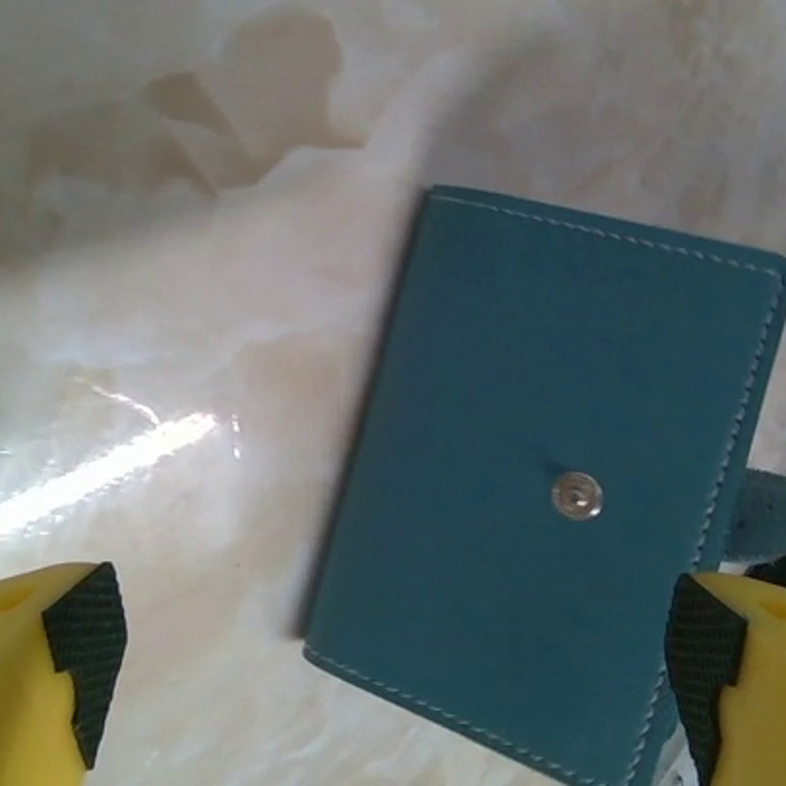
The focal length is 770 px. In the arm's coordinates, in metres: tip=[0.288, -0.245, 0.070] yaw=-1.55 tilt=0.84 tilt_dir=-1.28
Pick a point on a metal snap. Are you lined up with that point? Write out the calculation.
Metal snap: pixel (579, 498)
Going straight down, the gripper lands at: (155, 469)
Offset right in the image ~ 0.061 m
Offset up in the image ~ -0.010 m
Image right, in the arm's axes = (cos(yaw), sin(yaw)) = (cos(-1.55), sin(-1.55)) = (0.021, -1.000)
Image up, in the arm's axes = (-sin(yaw), cos(yaw)) = (1.000, 0.021)
Move = offset right * image right + offset up * image up = 0.061 * (0.021, -1.000) + (-0.010) * (1.000, 0.021) = (-0.009, -0.061) m
New position = tip + move = (0.288, -0.245) + (-0.009, -0.061) = (0.279, -0.306) m
Distance to move = sqrt((-0.009)**2 + (-0.061)**2) = 0.062 m
Lined up (within 0.02 m)? 0.062 >= 0.02, so no
